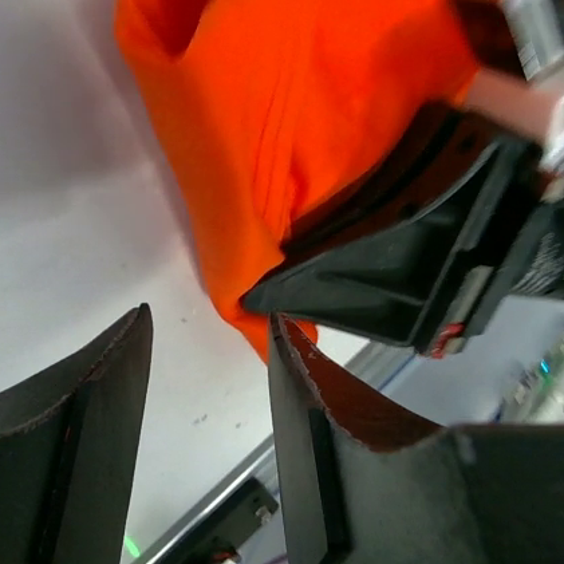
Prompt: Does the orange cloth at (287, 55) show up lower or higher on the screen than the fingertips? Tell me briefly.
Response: In the shot, the orange cloth at (287, 55) appears higher than the fingertips.

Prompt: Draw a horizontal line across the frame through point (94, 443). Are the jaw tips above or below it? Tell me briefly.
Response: The jaw tips appear above point (94, 443) in the frame.

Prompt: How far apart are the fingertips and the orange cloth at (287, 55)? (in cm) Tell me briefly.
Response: Something like 8.1 centimeters.

